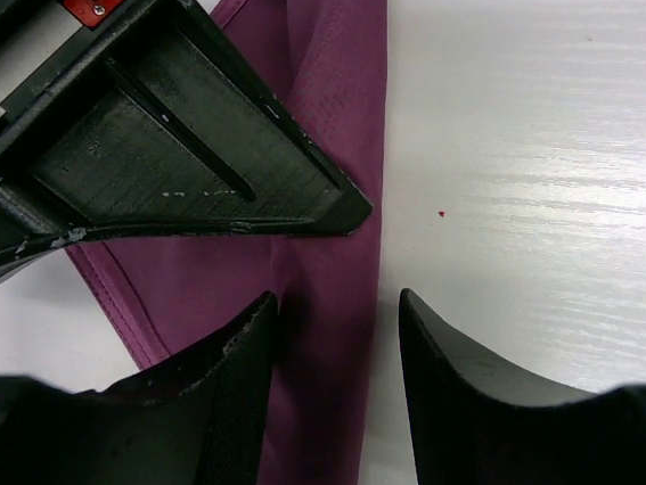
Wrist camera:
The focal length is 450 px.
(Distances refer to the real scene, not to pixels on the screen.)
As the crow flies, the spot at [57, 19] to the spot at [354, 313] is one hundred seventeen millimetres.
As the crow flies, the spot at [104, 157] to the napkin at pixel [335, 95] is seventy-nine millimetres.
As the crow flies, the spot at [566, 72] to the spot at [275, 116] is ninety-six millimetres.
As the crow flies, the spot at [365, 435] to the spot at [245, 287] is seventy-two millimetres.
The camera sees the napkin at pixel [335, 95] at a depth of one hundred fifty-five millimetres.
